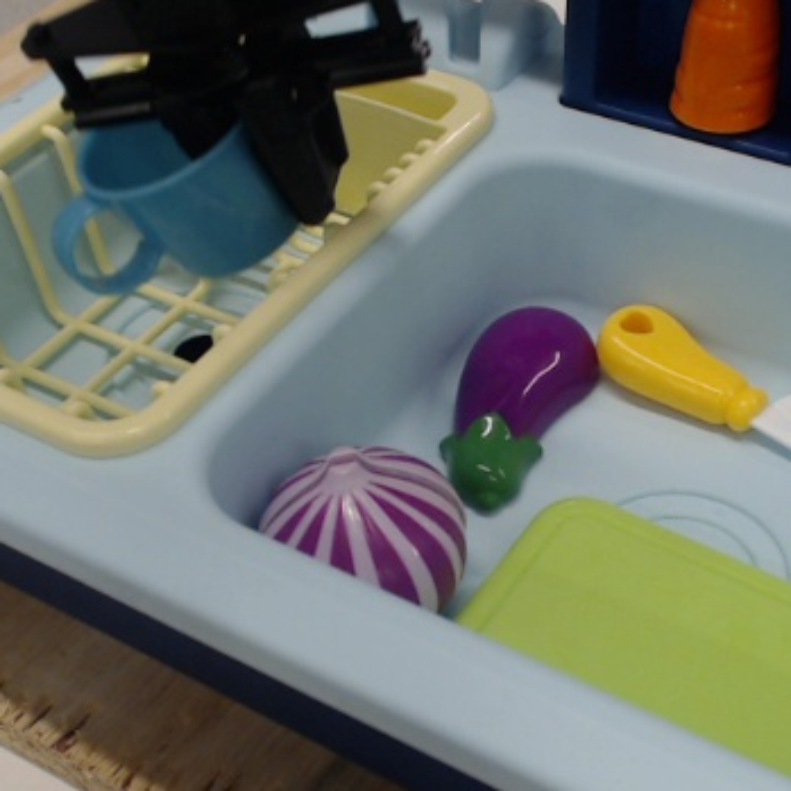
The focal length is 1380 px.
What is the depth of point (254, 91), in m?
0.346
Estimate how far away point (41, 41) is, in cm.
35.6
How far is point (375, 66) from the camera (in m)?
0.346
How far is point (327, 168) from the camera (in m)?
0.370
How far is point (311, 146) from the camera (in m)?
0.360
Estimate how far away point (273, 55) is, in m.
0.346
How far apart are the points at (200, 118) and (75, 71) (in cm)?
3.9
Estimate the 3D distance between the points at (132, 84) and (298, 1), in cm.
6.0
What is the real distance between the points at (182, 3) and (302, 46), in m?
0.035
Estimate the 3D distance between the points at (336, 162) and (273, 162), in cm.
1.8
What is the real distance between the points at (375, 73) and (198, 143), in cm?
5.3
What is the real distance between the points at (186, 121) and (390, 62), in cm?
5.7
